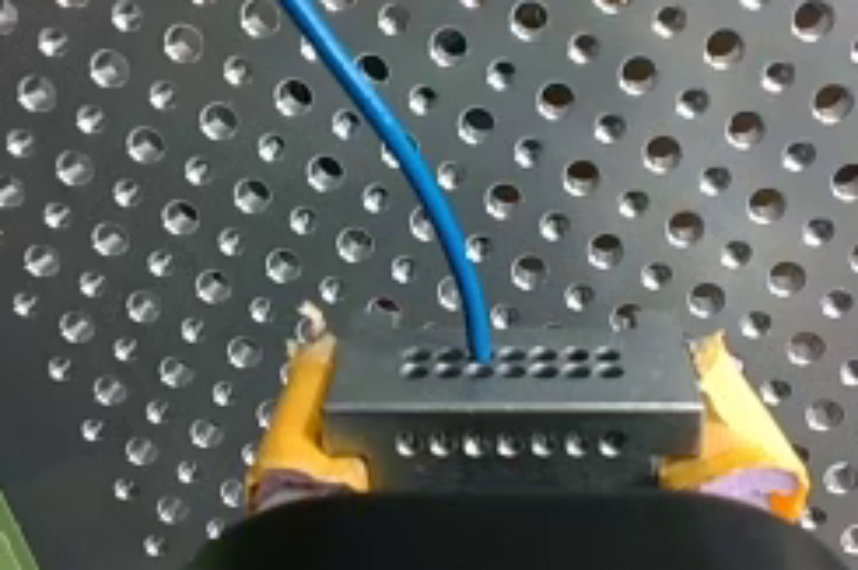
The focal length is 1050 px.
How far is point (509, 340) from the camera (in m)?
0.12
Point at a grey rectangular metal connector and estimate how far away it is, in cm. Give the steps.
Position in the image: (558, 417)
Edges: (326, 411), (697, 402)
Size in pixels = sqrt((697 - 326)**2 + (411 - 402)**2) = 371 px
Physical size ~ 3.9 cm
Distance = focal length * physical size / size in pixels = 1050 * 3.9 / 371 = 11.0 cm
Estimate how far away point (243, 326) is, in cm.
27.7
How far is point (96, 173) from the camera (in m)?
0.26
